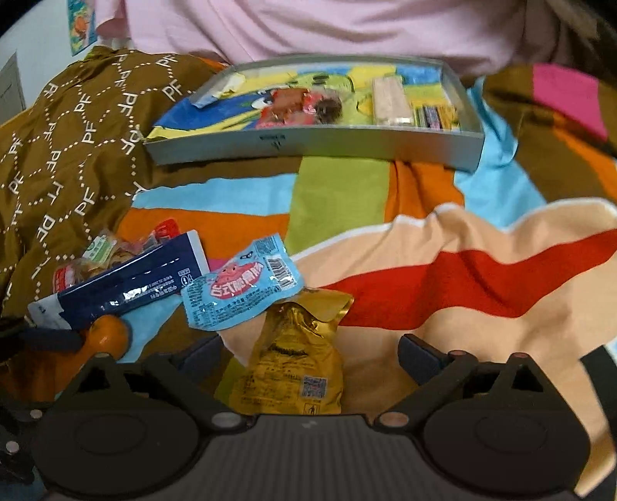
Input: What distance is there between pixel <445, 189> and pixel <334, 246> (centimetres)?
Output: about 10.1 centimetres
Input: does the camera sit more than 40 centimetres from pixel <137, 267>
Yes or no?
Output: no
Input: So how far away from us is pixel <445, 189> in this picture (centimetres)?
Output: about 20.3 centimetres
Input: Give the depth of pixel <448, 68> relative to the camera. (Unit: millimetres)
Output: about 290 millimetres
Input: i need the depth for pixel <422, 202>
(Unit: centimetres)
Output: about 20.8 centimetres
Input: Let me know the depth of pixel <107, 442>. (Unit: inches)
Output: about 1.5 inches
